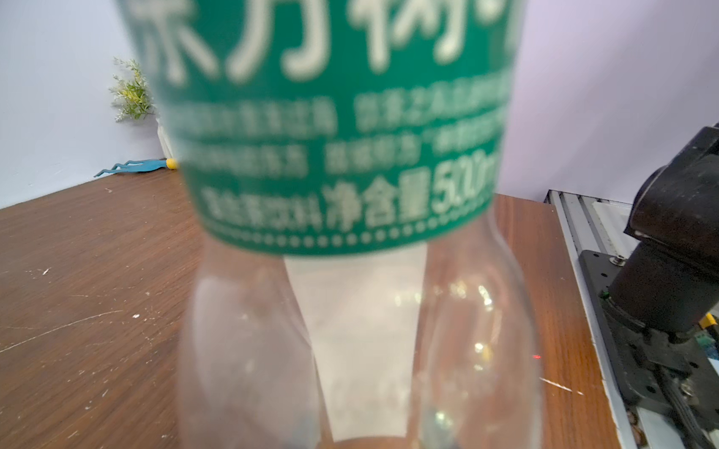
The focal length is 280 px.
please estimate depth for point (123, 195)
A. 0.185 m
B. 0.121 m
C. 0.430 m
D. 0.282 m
C.
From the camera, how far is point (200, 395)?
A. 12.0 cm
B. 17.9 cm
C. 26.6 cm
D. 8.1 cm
B.
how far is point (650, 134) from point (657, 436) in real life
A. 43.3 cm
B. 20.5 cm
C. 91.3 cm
A.
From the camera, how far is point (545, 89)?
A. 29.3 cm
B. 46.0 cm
B.
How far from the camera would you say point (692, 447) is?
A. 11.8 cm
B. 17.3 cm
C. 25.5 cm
B.
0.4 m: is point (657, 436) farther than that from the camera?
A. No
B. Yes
A.
